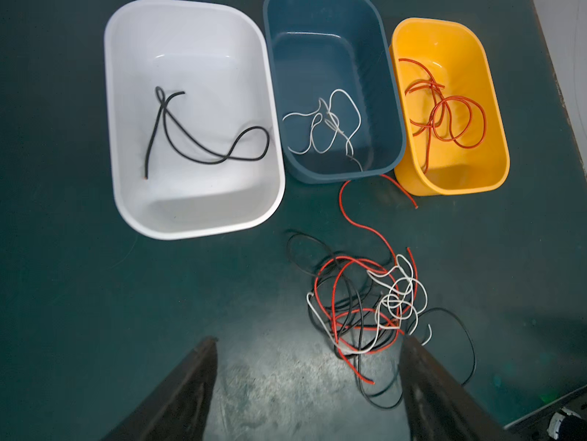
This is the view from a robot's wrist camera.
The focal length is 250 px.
State the distance between the gripper fingertips and the white tub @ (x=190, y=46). Tell me briefly.
Roughly 36.6 centimetres.
How close are the fingertips to the blue tray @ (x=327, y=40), distance-wise? Tell me briefly.
I estimate 42.0 centimetres.
